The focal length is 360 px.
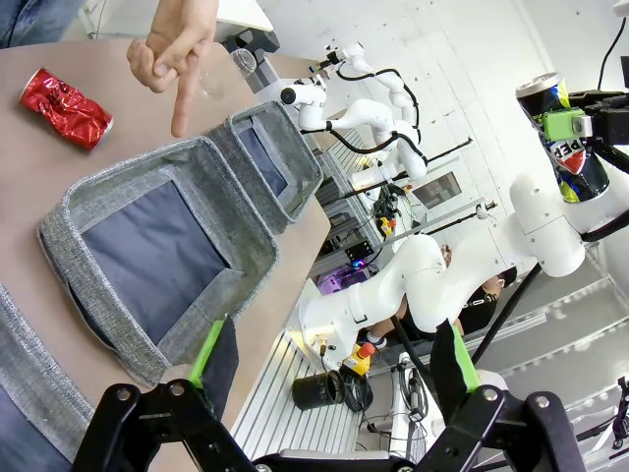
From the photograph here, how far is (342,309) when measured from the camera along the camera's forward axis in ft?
2.862

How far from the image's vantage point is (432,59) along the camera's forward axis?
9.080 feet

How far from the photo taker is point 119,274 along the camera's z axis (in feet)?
1.213

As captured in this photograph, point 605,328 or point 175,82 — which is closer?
point 175,82

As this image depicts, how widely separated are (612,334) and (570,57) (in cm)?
252.8

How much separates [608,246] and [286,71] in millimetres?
3544

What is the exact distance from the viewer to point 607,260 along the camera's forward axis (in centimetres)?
295.3

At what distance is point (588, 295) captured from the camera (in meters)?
2.902

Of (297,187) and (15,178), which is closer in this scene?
(15,178)

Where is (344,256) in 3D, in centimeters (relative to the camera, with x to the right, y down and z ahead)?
(16.4, 9.6, 224.0)

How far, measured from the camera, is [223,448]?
7.7cm

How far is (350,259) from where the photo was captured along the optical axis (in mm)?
2241

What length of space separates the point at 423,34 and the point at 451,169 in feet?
4.170

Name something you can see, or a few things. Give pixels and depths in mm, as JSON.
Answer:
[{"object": "red can", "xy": [65, 105], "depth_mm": 321}]

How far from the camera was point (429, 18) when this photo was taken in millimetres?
2577

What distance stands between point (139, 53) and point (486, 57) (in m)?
3.185

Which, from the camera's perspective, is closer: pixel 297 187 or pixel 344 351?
pixel 297 187

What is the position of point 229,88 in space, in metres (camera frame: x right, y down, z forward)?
(-0.213, -0.365, 0.787)
